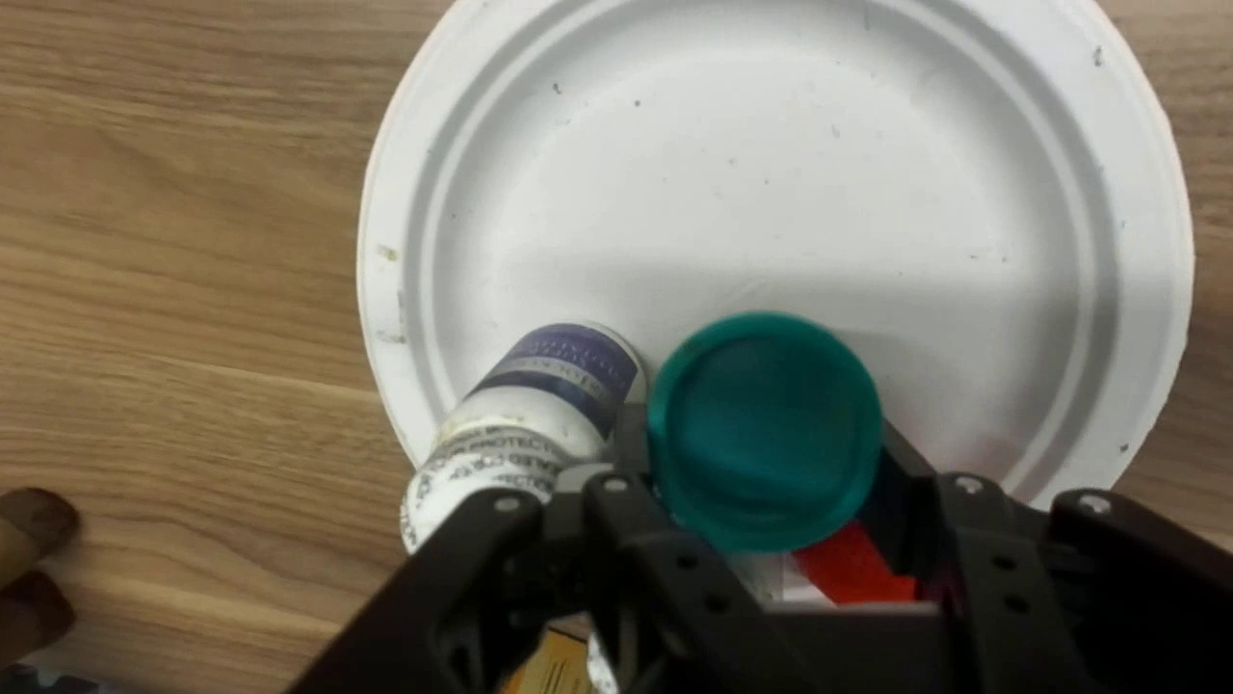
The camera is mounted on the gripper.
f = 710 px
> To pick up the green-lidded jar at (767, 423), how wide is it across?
2 inches
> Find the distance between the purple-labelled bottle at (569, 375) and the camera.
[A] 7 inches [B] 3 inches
[A] 7 inches
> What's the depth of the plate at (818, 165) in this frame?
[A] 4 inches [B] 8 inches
[B] 8 inches
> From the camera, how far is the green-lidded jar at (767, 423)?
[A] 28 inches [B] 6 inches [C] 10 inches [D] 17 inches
[B] 6 inches
